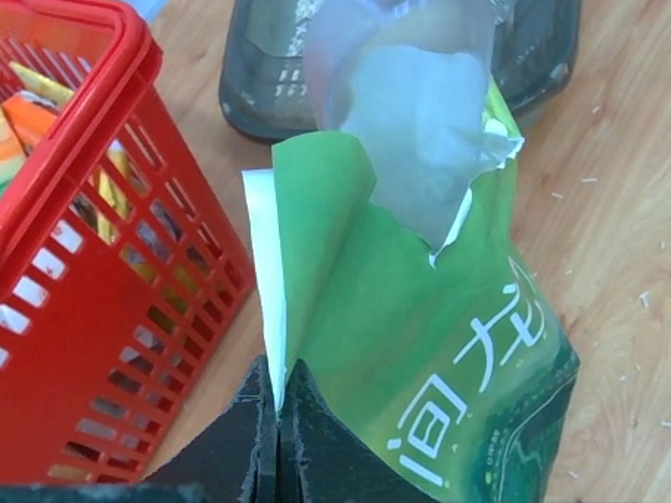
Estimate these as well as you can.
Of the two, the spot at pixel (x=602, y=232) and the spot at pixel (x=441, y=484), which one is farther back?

I'd go with the spot at pixel (x=602, y=232).

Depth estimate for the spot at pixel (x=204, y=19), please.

Maybe 25.5 inches.

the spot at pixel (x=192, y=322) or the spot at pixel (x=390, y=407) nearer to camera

The spot at pixel (x=390, y=407), it seems.

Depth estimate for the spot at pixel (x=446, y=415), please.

Looks like 8.6 inches.

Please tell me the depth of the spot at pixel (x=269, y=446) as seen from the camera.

The camera is 3.7 inches from the spot at pixel (x=269, y=446).

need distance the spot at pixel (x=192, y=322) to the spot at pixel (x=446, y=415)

Somewhere around 10.1 inches.

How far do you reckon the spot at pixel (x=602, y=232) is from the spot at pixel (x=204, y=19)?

Roughly 17.1 inches.

